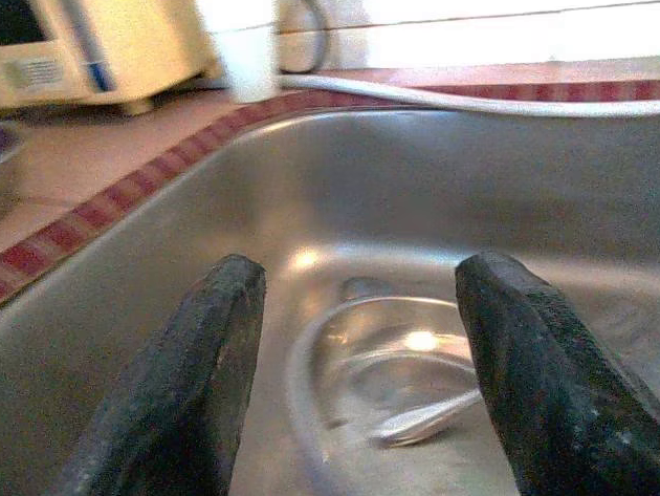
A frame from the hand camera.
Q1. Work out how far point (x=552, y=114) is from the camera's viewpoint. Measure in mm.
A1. That's 271 millimeters.

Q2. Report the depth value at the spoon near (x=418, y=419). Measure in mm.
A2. Roughly 244 millimeters from the viewpoint.

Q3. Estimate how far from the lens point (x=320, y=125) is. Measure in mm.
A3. Depth: 334 millimeters.

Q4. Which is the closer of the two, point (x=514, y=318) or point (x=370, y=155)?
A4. It looks like point (x=514, y=318) is nearer.

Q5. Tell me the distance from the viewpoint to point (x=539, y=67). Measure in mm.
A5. Estimated at 326 millimeters.

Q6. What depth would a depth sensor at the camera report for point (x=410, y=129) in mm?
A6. Depth: 311 millimeters.

